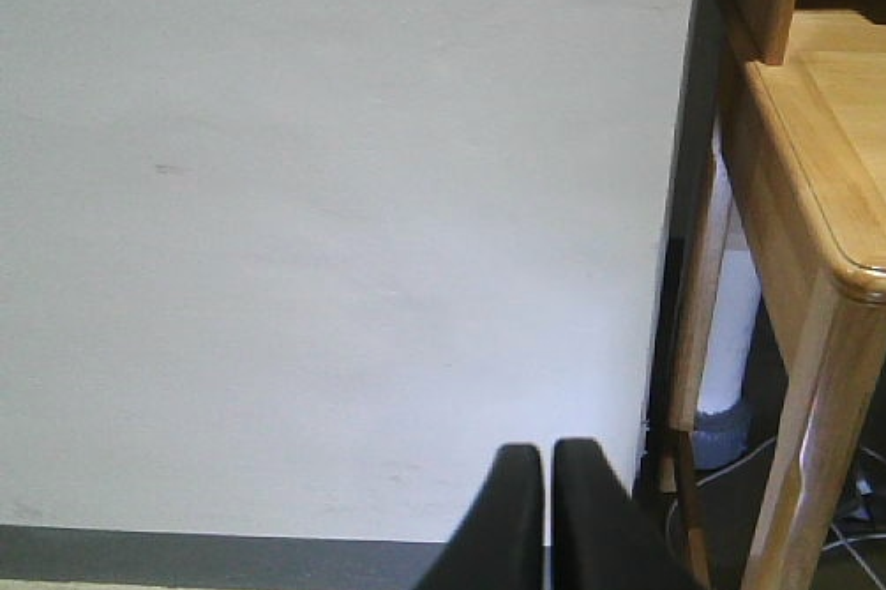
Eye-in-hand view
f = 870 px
Does the end effector need a leftward or rightward shift to align with the desk leg located at (844, 338)?
Answer:
right
Tool tip moves 50 centimeters along its heading. Still short of the desk leg located at (844, 338) afterwards? True or false?
Answer:
false
